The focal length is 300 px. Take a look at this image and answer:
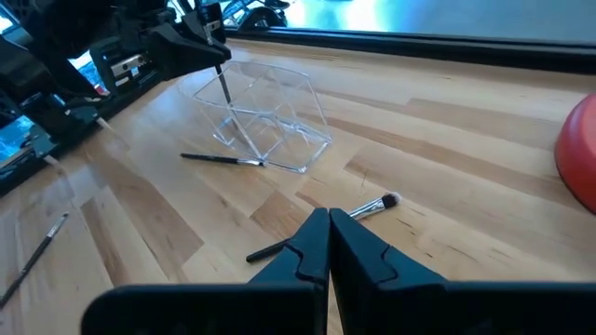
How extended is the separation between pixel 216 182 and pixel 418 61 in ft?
0.91

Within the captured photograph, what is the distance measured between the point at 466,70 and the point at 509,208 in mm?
177

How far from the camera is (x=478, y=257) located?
0.635 feet

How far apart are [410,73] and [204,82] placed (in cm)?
36.2

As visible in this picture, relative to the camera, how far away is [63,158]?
0.54 m

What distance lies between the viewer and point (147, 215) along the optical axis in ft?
1.13

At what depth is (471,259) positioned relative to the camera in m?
0.19

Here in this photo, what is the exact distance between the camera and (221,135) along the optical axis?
40.1cm

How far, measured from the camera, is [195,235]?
0.30 metres

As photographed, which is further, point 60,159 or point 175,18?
point 60,159

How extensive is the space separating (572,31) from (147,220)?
0.48m

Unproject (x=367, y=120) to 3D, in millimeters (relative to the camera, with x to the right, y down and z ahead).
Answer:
(68, -51, 321)

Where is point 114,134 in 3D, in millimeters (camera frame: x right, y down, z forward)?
(-335, -60, 529)

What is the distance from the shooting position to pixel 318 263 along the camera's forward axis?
65 mm

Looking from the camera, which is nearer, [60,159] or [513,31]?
[513,31]

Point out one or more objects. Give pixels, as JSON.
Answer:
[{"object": "clear plastic holder", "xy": [264, 126]}]

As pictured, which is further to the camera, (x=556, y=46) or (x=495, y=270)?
(x=556, y=46)

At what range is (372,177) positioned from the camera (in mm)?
268
